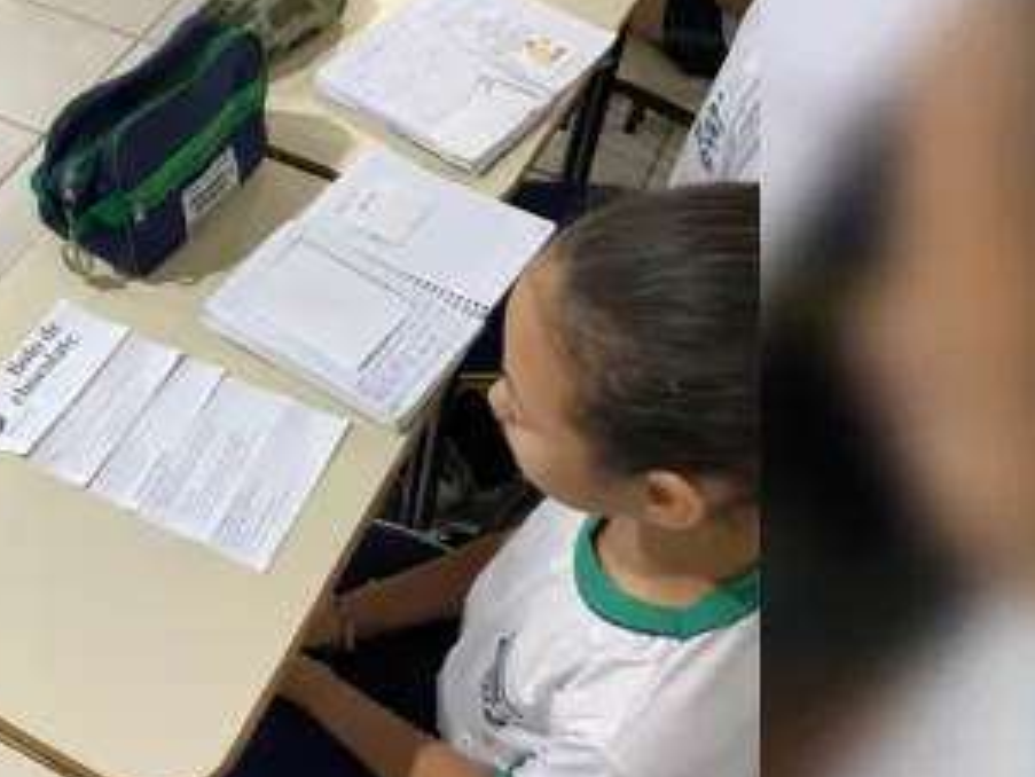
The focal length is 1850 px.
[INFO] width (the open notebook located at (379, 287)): 0.2 metres
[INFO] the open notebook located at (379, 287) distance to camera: 1.4 metres
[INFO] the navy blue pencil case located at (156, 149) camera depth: 1.4 metres
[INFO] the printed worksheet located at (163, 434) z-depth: 1.3 metres
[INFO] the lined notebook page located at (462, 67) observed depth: 1.7 metres
